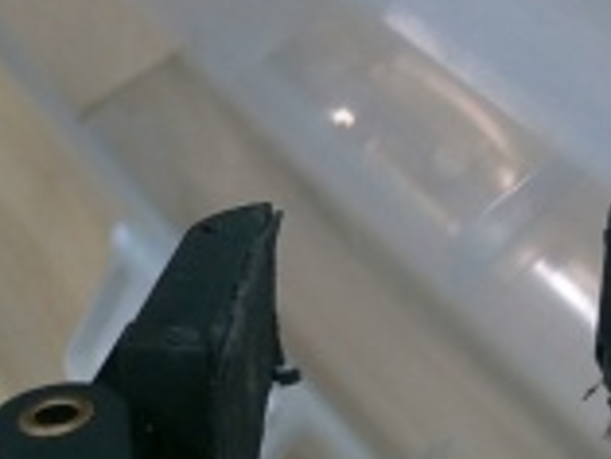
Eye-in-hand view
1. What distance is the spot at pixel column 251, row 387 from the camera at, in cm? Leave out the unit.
8
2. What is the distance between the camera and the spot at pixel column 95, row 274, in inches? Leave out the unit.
13
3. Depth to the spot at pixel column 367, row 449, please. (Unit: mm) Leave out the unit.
274
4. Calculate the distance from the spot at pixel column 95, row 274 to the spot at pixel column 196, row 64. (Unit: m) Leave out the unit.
0.11
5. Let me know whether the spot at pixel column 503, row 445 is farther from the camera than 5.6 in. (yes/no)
Yes
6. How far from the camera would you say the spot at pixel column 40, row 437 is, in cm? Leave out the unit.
7
